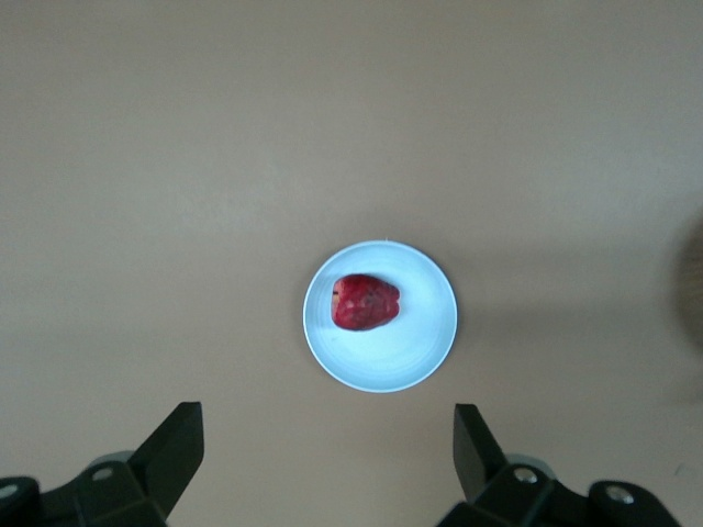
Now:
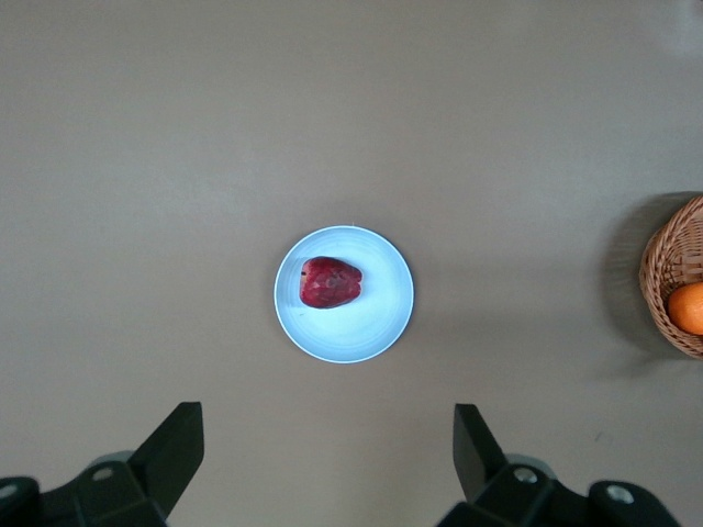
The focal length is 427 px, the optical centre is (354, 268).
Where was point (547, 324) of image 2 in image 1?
[611, 342]
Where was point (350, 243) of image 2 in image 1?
[385, 259]
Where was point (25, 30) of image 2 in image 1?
[37, 50]
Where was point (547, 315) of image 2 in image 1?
[611, 333]
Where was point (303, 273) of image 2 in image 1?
[335, 293]
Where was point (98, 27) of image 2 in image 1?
[109, 42]
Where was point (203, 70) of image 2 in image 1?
[219, 79]
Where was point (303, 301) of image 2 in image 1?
[336, 323]
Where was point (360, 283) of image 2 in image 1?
[398, 302]
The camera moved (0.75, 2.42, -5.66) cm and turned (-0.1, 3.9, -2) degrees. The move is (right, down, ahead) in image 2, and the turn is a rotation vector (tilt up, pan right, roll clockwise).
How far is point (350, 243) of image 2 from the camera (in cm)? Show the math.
Match in image 1: (385, 259)
Lens distortion: small
With the camera's turn undone = (385, 259) rotated by (0.1, -3.9, 2) degrees = (356, 259)
Disparity in y = 259 − 243 = 16 px
Pixels from centre = 259 − 268 = -9 px
Depth = (focal length × move down − pixels from centre × move ahead) / disparity = (427 × 2.42 − (-9) × (-5.66)) / 16 = (1033.34 − 50.94) / 16 = 982.4 / 16 = 61.4 cm
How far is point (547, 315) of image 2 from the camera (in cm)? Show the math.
Match in image 1: (611, 333)
Lens distortion: small
With the camera's turn undone = (611, 333) rotated by (0.1, -3.9, 2) degrees = (571, 338)
Disparity in x = 571 − 547 = 24 px
Pixels from centre = 571 − 354 = 217 px
Depth = (focal length × move right − pixels from centre × move ahead) / disparity = (427 × 0.75 − 217 × (-5.66)) / 24 = (320.25 − (-1228.22)) / 24 = 1548.47 / 24 = 64.5 cm
